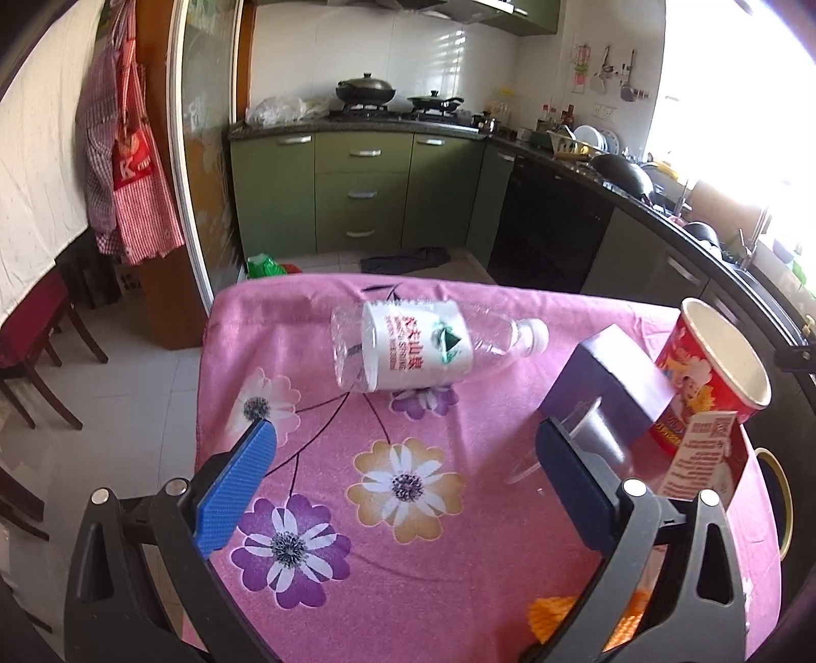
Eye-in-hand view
Depth to the purple box, please. ~175mm
Compared to 80mm, is the white bottle wider? Answer yes or no. No
For this image, determine the depth of the white bottle. ~201mm
